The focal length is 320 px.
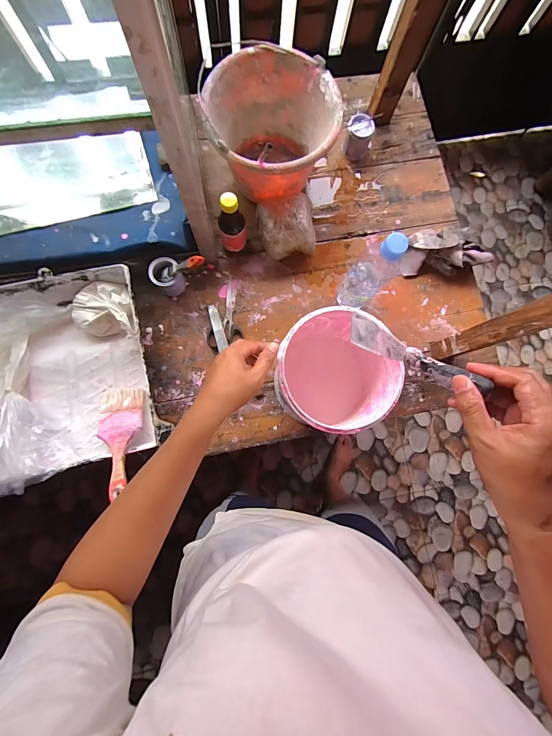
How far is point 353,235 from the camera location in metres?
0.706

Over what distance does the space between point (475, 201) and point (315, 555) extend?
183.8 centimetres

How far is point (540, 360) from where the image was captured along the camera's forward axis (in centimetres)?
147.6

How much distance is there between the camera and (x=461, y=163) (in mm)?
1621

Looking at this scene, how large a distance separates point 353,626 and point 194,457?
0.225 metres

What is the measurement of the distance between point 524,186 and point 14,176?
2.288 meters

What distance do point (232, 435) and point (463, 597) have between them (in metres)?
1.326

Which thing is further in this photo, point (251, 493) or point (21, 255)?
point (251, 493)

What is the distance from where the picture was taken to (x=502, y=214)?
1.562 meters

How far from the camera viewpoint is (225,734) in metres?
0.174

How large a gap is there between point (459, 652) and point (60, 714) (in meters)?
0.287

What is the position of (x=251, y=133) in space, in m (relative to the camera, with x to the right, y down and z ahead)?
(-0.053, -0.509, 0.698)

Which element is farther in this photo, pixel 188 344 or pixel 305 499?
pixel 305 499

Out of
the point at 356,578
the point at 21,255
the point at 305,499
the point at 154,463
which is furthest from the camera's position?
the point at 305,499

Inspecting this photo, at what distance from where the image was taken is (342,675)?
218mm

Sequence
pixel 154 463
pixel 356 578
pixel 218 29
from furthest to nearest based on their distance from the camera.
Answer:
pixel 218 29 > pixel 154 463 > pixel 356 578

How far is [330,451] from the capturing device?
1.355m

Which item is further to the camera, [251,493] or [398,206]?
[251,493]

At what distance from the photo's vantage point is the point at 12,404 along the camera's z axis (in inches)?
20.63

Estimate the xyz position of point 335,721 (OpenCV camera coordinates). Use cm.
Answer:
(3.4, 20.1, 18.3)

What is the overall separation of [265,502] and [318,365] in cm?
84.2

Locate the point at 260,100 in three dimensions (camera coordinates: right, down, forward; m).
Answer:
(-0.031, -0.537, 0.646)

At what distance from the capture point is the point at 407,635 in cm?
26.8
